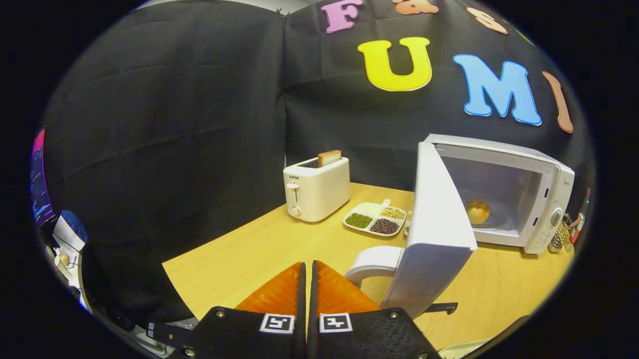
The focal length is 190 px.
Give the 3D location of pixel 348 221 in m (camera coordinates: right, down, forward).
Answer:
(0.079, 0.129, 0.499)

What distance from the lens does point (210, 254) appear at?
1.264 feet

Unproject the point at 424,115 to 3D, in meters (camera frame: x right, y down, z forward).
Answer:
(0.396, -0.282, 0.616)

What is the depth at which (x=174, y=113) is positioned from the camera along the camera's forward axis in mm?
521

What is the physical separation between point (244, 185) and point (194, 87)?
1.780 feet

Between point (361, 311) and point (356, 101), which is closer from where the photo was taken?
point (361, 311)

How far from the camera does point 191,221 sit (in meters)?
0.630

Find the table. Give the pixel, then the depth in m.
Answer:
[261,244], 0.436 m

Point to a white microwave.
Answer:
(525, 204)

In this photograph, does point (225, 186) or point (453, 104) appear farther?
point (225, 186)

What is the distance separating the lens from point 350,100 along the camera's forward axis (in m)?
0.759

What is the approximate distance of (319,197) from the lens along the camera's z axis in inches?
19.34

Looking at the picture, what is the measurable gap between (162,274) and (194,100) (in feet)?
2.715

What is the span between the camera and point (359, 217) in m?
0.520

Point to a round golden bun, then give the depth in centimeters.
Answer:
(477, 211), 31.8 centimeters

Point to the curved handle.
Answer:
(371, 262)

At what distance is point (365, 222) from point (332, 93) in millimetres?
652

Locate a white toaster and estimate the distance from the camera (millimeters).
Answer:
(316, 189), 475 millimeters

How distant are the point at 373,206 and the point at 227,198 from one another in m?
0.588

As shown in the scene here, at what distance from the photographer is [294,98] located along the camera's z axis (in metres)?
0.894

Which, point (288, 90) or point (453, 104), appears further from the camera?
point (288, 90)

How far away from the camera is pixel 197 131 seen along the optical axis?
0.610 metres
